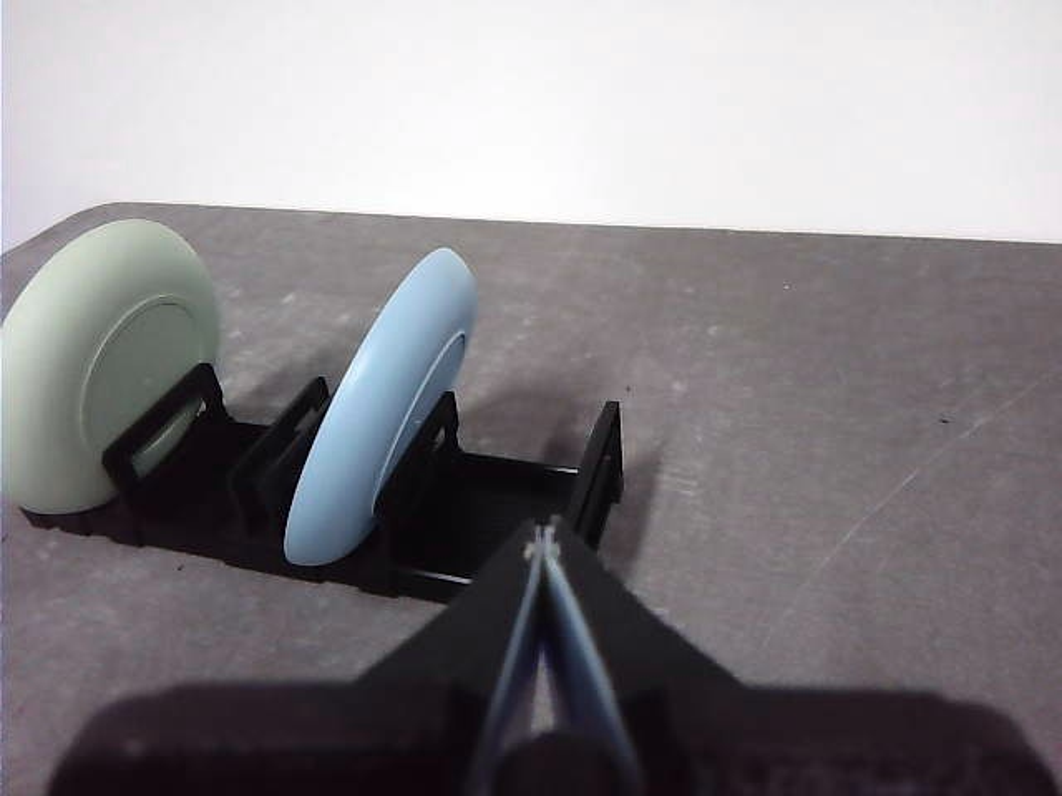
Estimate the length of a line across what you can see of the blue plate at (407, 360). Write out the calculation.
True size ≈ 18.2 cm
Opposite edges: (294, 563), (464, 262)
Apparent size = √((464 - 294)² + (563 - 262)²) = 346 px
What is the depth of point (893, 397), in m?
0.551
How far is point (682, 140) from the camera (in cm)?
75.6
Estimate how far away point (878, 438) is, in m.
0.517
